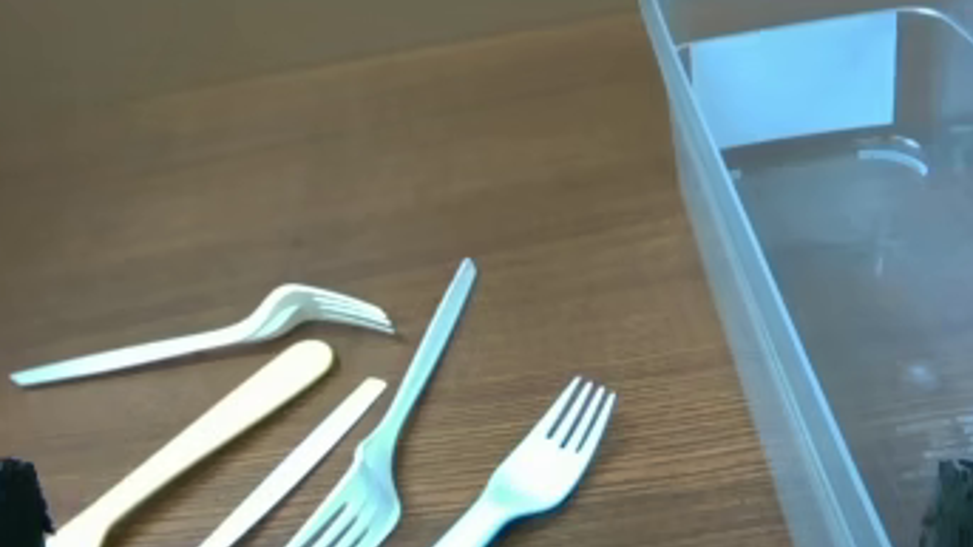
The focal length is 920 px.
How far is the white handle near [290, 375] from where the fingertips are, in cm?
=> Roughly 28.3 centimetres.
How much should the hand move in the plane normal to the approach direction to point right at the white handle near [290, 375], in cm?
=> Left by 7.8 centimetres; down by 15.7 centimetres.
